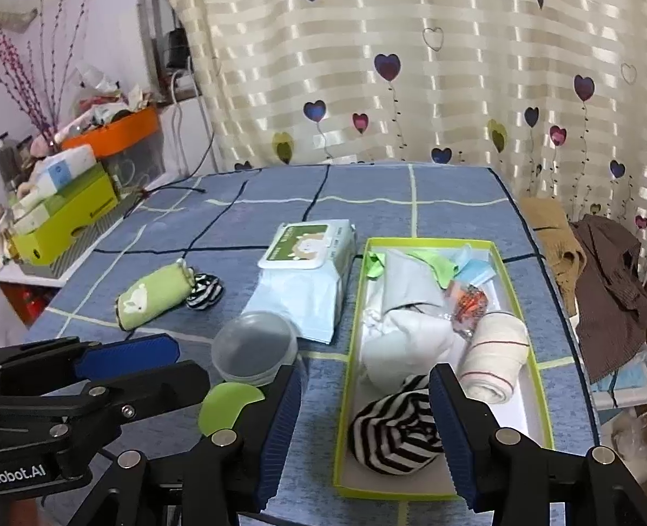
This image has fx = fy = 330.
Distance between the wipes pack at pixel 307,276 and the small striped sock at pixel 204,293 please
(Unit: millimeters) 141 millimeters
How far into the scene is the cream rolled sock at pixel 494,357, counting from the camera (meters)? 0.219 meters
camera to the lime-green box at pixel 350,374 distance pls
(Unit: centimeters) 25.1 centimeters
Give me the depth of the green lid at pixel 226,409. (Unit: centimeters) 20.7 centimeters
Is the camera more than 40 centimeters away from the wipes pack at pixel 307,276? no
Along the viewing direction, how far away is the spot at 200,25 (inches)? 21.6 inches
